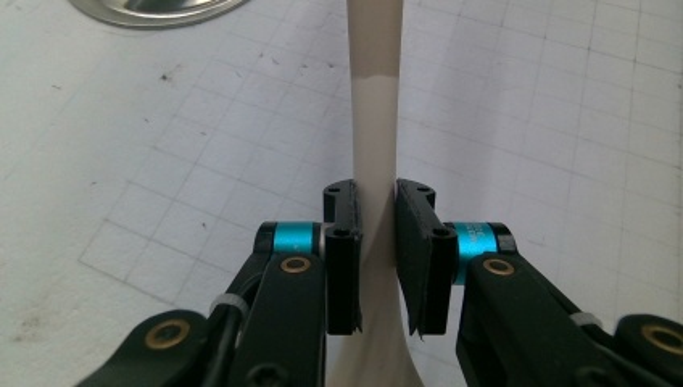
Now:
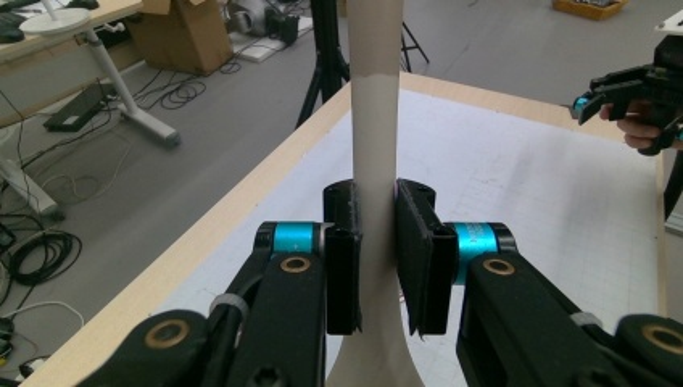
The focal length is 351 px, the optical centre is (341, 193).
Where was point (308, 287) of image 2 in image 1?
on the gripper
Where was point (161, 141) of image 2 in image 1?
out of view
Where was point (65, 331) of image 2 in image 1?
out of view
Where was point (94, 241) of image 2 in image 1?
out of view
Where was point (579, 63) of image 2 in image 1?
out of view
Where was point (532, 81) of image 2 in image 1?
out of view
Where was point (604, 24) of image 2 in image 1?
out of view
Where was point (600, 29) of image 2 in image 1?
out of view
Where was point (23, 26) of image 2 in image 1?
out of view
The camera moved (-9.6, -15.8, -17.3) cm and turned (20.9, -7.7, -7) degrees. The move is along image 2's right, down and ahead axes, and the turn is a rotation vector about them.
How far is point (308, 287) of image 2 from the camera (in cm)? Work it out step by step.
Match in image 1: it moves with the camera, so can't triangulate
Depth by eye ≈ 6.3 cm
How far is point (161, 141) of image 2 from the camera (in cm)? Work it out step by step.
Match in image 1: out of view, so can't triangulate
Depth by eye ≈ 172.9 cm
